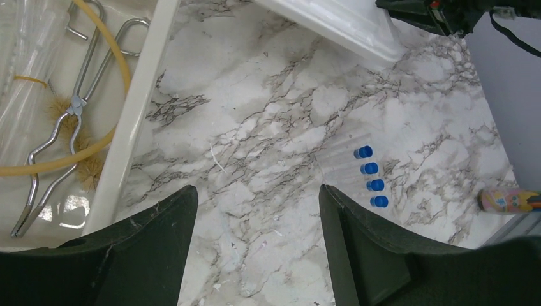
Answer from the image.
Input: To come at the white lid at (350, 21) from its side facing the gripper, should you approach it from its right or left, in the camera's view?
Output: left
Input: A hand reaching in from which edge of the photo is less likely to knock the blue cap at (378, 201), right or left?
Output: left
